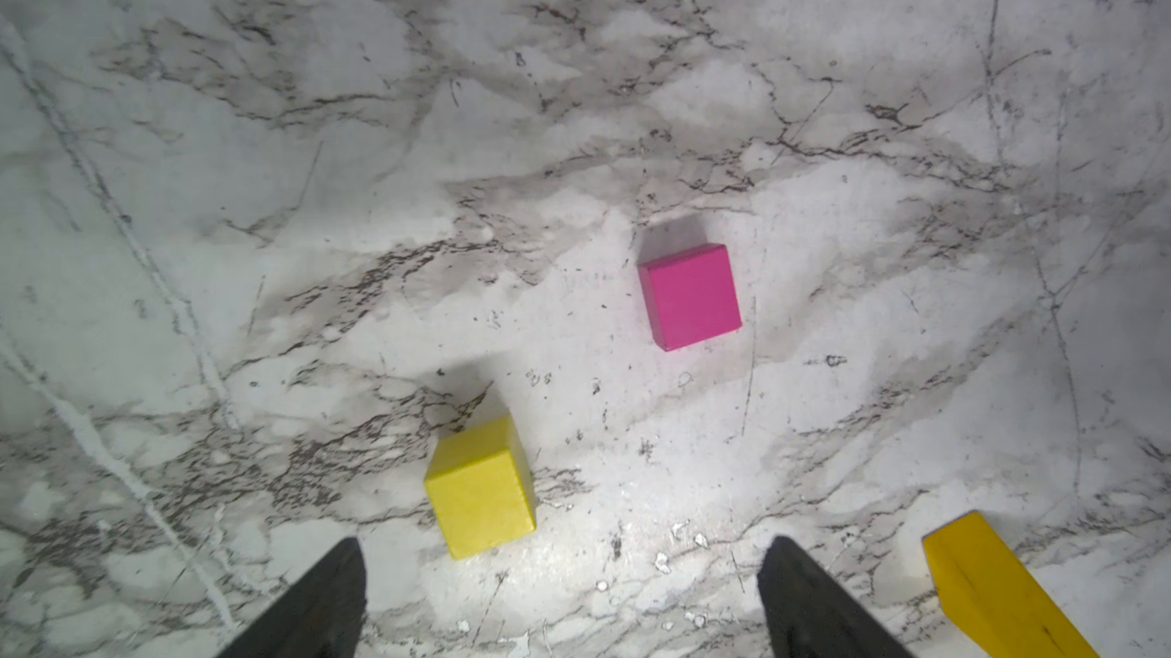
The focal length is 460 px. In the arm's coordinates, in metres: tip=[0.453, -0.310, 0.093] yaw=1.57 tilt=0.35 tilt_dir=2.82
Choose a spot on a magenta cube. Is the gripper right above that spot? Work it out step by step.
Magenta cube: pixel (689, 292)
Going straight down, the gripper lands at: (529, 412)
Offset right in the image ≈ 0.057 m
Offset up in the image ≈ 0.046 m
Image right, in the arm's axes = (cos(yaw), sin(yaw)) = (cos(1.57), sin(1.57)) = (0.001, 1.000)
Image up, in the arm's axes = (-sin(yaw), cos(yaw)) = (-1.000, 0.001)
Move = offset right × image right + offset up × image up = 0.057 × (0.001, 1.000) + 0.046 × (-1.000, 0.001) = (-0.046, 0.057) m
Target = tip + move = (0.453, -0.310) + (-0.046, 0.057) = (0.407, -0.253) m
Distance to move = √((-0.046)² + 0.057²) = 0.073 m
Lined up (within 0.02 m)? 0.073 ≥ 0.02, so no
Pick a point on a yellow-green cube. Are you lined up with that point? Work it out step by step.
Yellow-green cube: pixel (480, 479)
Going straight down, the gripper lands at: (529, 412)
Offset right in the image ≈ -0.018 m
Offset up in the image ≈ -0.009 m
Image right, in the arm's axes = (cos(yaw), sin(yaw)) = (cos(1.57), sin(1.57)) = (0.001, 1.000)
Image up, in the arm's axes = (-sin(yaw), cos(yaw)) = (-1.000, 0.001)
Move = offset right × image right + offset up × image up = -0.018 × (0.001, 1.000) + (-0.009) × (-1.000, 0.001) = (0.009, -0.018) m
Target = tip + move = (0.453, -0.310) + (0.009, -0.018) = (0.462, -0.328) m
Distance to move = √(0.009² + (-0.018)²) = 0.02012 m
Lined up (within 0.02 m)? 0.02012 ≥ 0.02, so no
